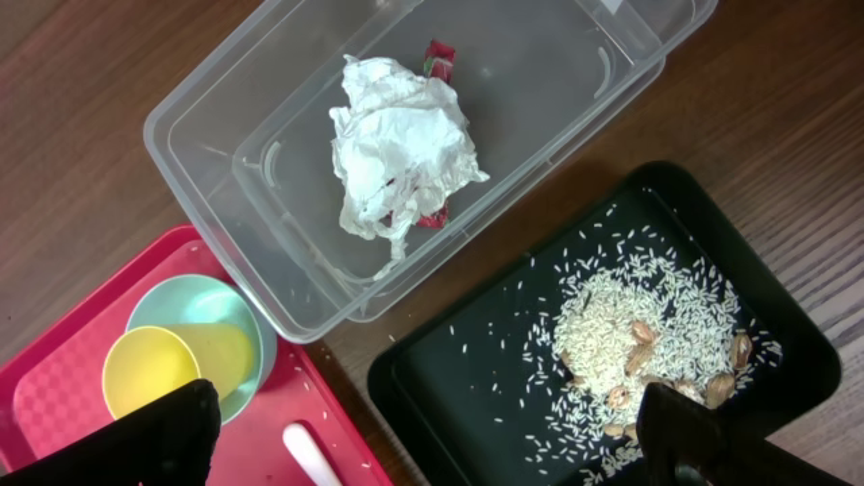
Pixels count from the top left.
Relative to my fingertips, how far to the side is the white tissue @ column 402, row 143? Measure in m. Answer in a sentence.

Measured sideways from the fingers, the position of the white tissue @ column 402, row 143 is 0.019 m left.

Relative to my fingertips, how far to the side is the black tray @ column 436, row 400? Measure in m. Answer in a sentence.

Measured sideways from the fingers, the position of the black tray @ column 436, row 400 is 0.006 m right.

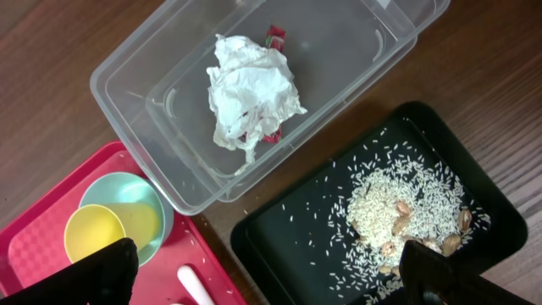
Relative to my fingertips, how far to the side is the black tray @ column 275, row 253? Measure in m. Answer in a sentence.

Measured sideways from the fingers, the position of the black tray @ column 275, row 253 is 0.008 m right.

Relative to my fingertips, how far to the side is the white tissue @ column 252, row 90? Measure in m. Answer in a sentence.

Measured sideways from the fingers, the position of the white tissue @ column 252, row 90 is 0.020 m left.

